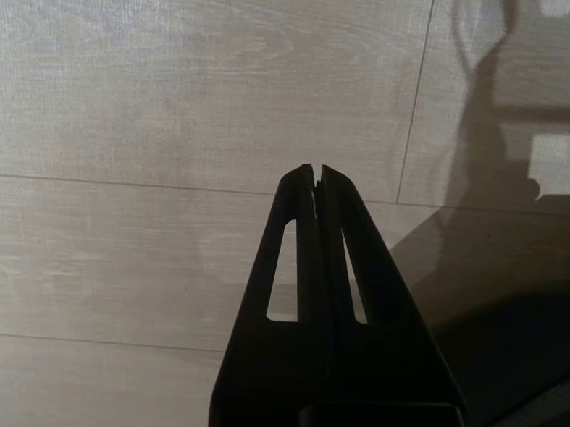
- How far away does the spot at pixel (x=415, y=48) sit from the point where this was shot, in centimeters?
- 40.6 centimeters
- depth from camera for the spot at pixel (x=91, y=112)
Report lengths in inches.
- 17.0 inches
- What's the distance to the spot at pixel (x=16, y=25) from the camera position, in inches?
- 15.7 inches
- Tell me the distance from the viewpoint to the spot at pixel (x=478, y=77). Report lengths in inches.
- 16.4 inches
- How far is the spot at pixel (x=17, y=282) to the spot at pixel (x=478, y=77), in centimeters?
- 51.2 centimeters
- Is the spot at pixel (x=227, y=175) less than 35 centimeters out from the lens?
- no
